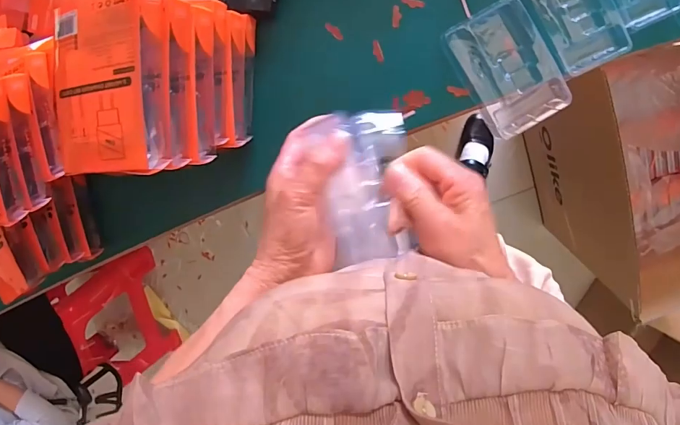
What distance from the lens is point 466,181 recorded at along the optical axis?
0.294 metres

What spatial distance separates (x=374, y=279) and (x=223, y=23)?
0.279 metres

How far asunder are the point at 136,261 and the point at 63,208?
40.17 inches

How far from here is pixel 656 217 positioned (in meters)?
0.774

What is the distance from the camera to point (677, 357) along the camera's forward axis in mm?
938

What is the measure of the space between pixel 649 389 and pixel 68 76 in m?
0.416

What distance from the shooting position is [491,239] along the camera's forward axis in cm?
28.5

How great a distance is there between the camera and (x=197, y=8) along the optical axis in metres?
0.322

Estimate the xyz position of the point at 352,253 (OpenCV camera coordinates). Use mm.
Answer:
(10, 33, 354)

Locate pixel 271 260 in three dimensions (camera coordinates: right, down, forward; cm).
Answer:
(-5.1, 3.5, 32.4)

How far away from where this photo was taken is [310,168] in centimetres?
31.1

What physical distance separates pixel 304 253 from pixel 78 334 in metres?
1.086

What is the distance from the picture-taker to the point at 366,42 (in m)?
0.432

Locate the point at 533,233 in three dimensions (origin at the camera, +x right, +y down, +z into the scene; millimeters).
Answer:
(590, 65, 1265)

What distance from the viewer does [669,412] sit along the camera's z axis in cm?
16.4

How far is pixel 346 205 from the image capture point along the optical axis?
351 mm

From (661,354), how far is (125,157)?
4.254 ft
